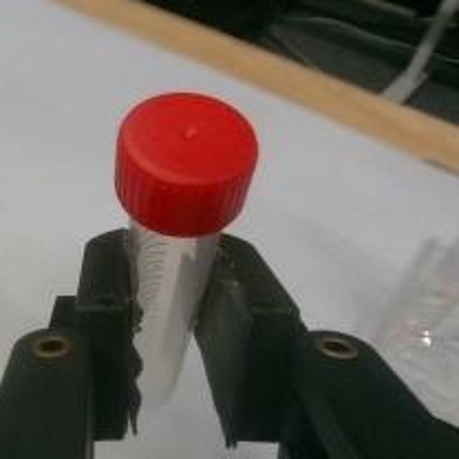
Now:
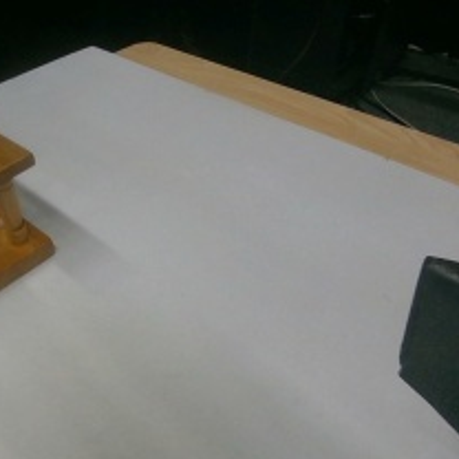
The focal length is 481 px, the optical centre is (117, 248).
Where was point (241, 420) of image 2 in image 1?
hidden
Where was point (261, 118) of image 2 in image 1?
[142, 48]
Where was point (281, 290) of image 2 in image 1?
hidden
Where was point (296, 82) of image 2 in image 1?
[200, 15]
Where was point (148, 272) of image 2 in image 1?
[17, 213]
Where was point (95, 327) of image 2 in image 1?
out of view
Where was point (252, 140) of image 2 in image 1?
[132, 71]
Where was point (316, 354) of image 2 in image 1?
hidden
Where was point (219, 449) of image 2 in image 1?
hidden
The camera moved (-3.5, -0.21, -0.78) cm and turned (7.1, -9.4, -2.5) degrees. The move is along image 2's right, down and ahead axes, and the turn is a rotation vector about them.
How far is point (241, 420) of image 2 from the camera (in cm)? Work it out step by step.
In image 1: hidden, so can't triangulate
Depth ≈ 24.9 cm
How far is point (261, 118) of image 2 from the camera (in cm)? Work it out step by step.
In image 1: (142, 48)
Lens distortion: small
Corrected for the turn = (142, 48) rotated by (-7.1, 9.4, 2.5) degrees = (227, 114)
Shift in x = 227 − 261 = -34 px
Pixels from centre = 227 − 117 = 110 px
Depth = (focal length × move right − pixels from centre × move ahead) / shift = (481 × (-3.5) − 110 × (-0.78)) / (-34) = (-1683.5 − (-85.8)) / (-34) = -1597.7 / (-34) = 47.0 cm
